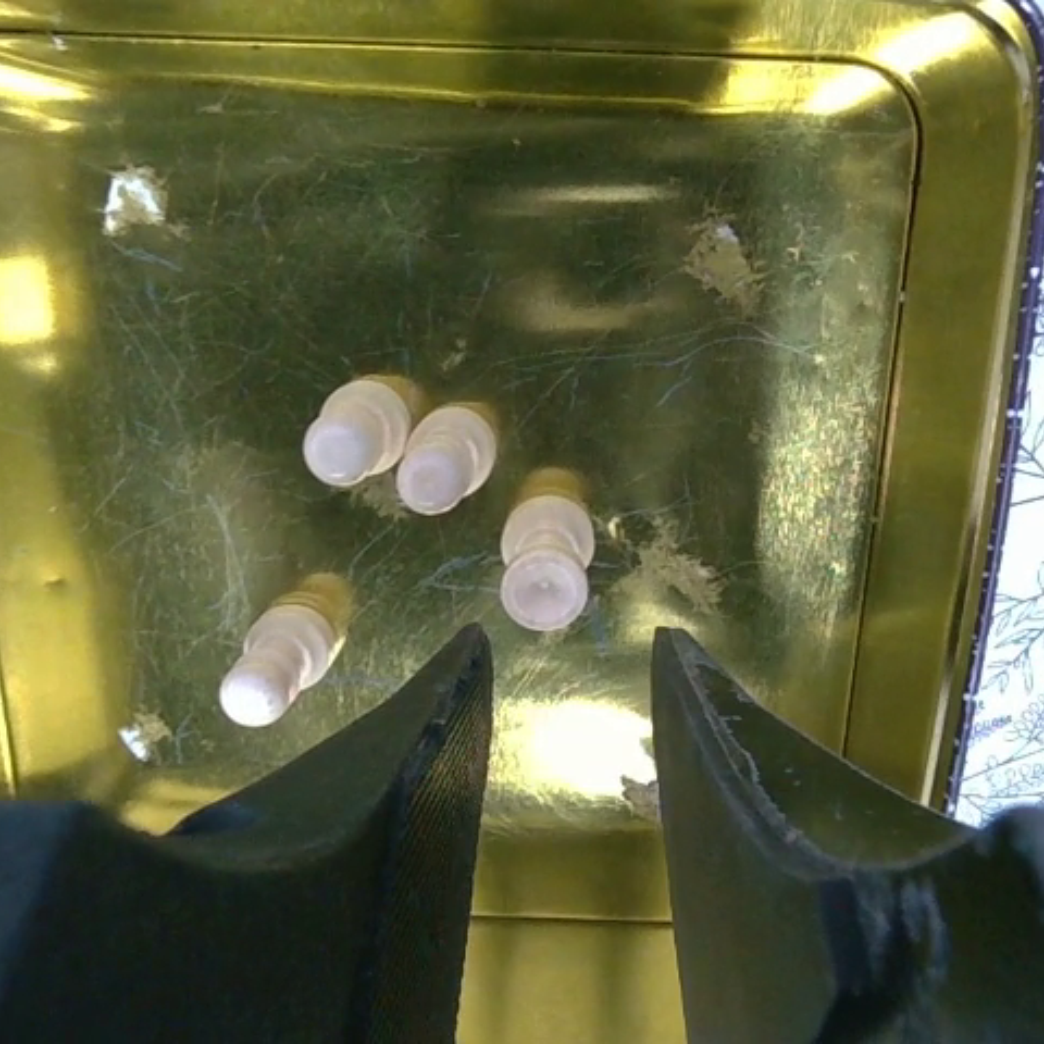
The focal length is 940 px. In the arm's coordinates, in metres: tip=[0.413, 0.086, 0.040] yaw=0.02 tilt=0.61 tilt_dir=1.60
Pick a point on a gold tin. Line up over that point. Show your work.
Gold tin: pixel (79, 222)
Spot straight below the gripper: (576, 584)
Error right in the picture ≈ -0.086 m
Error up in the picture ≈ 0.067 m
Picture right, in the arm's axes = (cos(yaw), sin(yaw)) = (cos(0.02), sin(0.02)) = (1.000, 0.020)
Picture up, in the arm's axes = (-sin(yaw), cos(yaw)) = (-0.020, 1.000)
Move = error right × picture right + error up × picture up = -0.086 × (1.000, 0.020) + 0.067 × (-0.020, 1.000) = (-0.087, 0.065) m
Goal = tip + move = (0.413, 0.086) + (-0.087, 0.065) = (0.326, 0.151) m
Length of the move = √((-0.087)² + 0.065²) = 0.109 m
Already lined up (within 0.02 m)? 0.109 ≥ 0.02, so no
